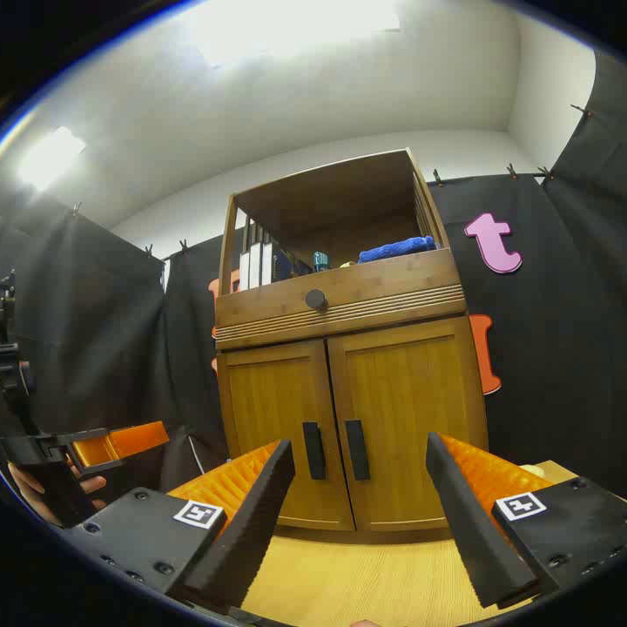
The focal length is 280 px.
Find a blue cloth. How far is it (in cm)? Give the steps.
Position in the image: (414, 245)
Opposite edges: (359, 255), (433, 241)
Apparent size = √((433 - 359)² + (255 - 241)²) = 75 px
Real size ≈ 18.0 cm
Distance = focal length × real size / apparent size = 280 × 18.0 / 75 = 67.2 cm
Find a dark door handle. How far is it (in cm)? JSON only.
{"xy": [355, 438], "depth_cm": 49.3}
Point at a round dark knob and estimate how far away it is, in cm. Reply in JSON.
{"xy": [317, 299], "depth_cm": 55.6}
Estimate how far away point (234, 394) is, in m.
0.589
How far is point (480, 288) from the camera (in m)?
1.004
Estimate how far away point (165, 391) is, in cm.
99.3
